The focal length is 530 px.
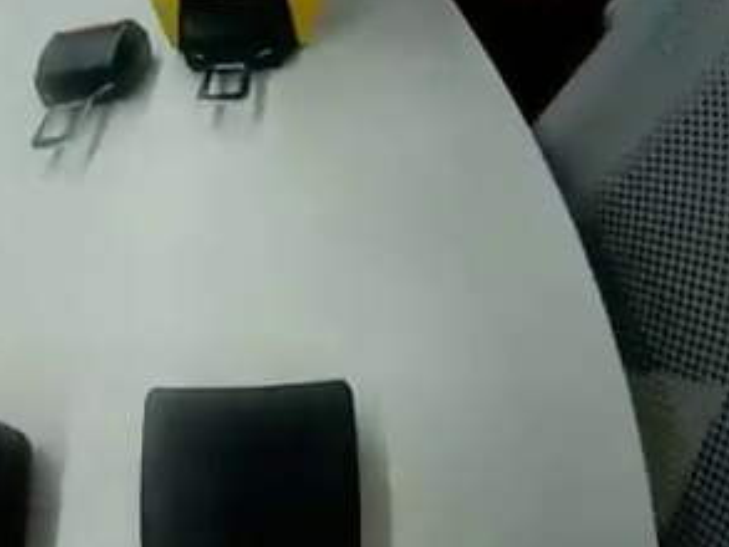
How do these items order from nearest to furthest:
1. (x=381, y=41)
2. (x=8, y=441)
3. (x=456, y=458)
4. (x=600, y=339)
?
(x=8, y=441) < (x=456, y=458) < (x=600, y=339) < (x=381, y=41)

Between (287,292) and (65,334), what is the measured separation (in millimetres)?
78

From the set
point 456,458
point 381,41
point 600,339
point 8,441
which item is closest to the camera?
point 8,441

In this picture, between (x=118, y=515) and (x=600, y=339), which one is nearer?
(x=118, y=515)

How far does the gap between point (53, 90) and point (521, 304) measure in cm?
22.5

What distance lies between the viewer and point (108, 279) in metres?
0.170

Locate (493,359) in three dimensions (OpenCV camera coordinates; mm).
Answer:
(43, 27, 168)

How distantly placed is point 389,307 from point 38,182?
157 millimetres

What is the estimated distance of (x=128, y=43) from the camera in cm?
22.7

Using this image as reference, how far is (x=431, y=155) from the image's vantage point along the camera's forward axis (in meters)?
0.219

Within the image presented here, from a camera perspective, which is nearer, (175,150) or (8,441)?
(8,441)

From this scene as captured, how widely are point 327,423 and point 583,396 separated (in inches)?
3.72

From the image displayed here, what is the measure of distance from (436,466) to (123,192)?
0.509 feet

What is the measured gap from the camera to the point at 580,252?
199 mm

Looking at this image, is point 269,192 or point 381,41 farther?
point 381,41

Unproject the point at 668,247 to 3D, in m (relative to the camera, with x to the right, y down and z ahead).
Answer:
(0.123, -0.013, 0.186)

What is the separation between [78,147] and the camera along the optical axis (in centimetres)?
20.7

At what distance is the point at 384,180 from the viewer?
20.8cm

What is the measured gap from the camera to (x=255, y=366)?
0.158 metres

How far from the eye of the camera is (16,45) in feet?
0.858

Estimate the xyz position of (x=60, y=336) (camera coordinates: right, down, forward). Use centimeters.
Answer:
(-10.2, 2.0, 15.6)

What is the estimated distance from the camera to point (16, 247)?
0.571ft

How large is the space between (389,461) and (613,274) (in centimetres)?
13.1
